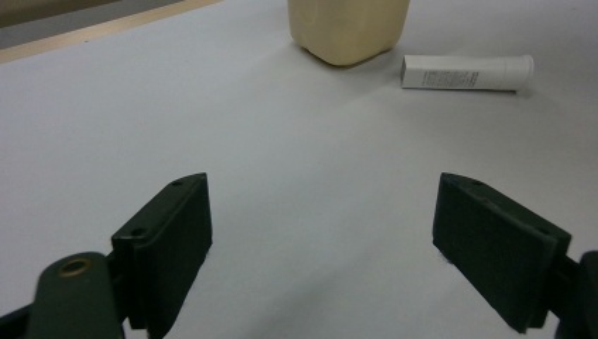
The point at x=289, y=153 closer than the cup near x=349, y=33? yes
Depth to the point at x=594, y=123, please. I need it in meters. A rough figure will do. approx. 0.21 m
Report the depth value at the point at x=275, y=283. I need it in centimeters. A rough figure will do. approx. 14 cm
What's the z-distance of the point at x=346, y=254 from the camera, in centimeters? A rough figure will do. approx. 15 cm
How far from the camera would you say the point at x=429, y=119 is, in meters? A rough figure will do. approx. 0.22 m
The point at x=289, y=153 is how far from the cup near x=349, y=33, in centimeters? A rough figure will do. approx. 11 cm
